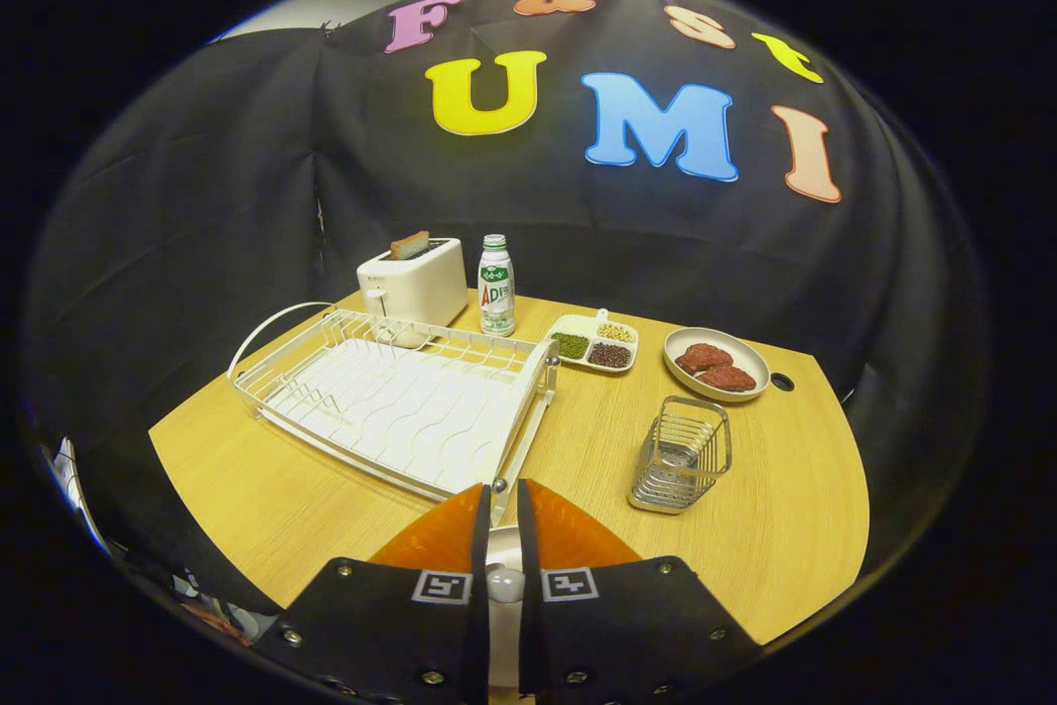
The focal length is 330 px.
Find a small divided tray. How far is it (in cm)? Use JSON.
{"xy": [591, 328], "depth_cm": 60.7}
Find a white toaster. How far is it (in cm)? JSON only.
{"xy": [412, 287], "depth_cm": 48.3}
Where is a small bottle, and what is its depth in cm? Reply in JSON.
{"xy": [497, 295], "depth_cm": 53.6}
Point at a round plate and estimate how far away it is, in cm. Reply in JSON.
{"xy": [689, 335], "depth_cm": 56.8}
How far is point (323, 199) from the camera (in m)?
0.81
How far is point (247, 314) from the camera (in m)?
0.74
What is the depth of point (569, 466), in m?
0.35
